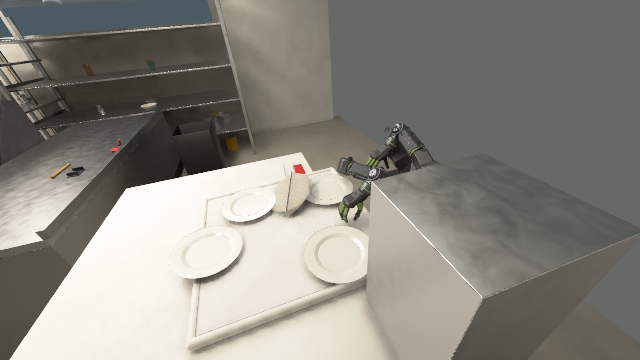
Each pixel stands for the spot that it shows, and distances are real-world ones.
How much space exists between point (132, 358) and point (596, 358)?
7.490ft

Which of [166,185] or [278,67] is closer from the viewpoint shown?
[166,185]

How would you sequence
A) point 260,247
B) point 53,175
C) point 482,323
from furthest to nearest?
point 53,175 > point 260,247 > point 482,323

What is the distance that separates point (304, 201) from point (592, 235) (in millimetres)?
1004

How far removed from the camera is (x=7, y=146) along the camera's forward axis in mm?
2420

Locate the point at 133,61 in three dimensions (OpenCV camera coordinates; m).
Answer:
(-2.860, -1.817, 3.642)

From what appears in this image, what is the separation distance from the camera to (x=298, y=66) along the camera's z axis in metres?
4.385

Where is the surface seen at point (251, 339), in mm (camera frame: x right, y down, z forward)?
(-210, 489, 728)

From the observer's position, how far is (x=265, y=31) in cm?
396.1

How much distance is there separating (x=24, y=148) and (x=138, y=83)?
5.676 feet

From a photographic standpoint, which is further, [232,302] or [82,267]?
[82,267]

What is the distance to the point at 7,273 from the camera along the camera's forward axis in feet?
4.237

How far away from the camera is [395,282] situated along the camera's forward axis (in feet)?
1.790

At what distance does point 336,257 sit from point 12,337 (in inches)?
86.61

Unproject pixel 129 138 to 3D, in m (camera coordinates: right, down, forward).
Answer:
(-1.868, -0.407, 2.328)

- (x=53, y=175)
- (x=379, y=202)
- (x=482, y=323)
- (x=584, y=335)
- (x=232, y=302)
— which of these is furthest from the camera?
(x=53, y=175)

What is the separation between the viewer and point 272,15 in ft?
12.731

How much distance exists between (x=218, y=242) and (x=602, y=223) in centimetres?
112.6

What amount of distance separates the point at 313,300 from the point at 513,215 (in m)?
0.617

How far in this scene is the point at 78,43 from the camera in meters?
3.363

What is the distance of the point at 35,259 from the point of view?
1299 millimetres

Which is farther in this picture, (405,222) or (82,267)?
(82,267)

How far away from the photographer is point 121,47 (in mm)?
3521
